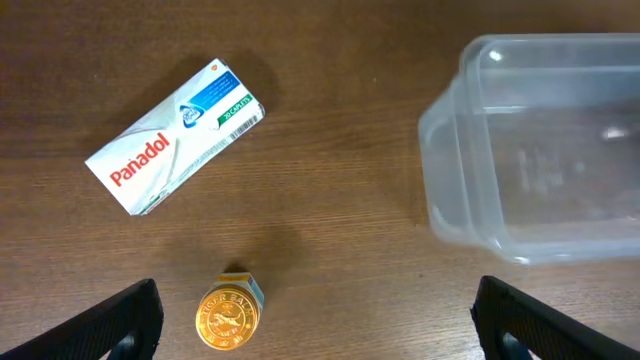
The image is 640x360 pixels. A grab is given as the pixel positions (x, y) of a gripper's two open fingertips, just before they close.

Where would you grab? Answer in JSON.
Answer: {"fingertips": [[154, 105], [215, 174]]}

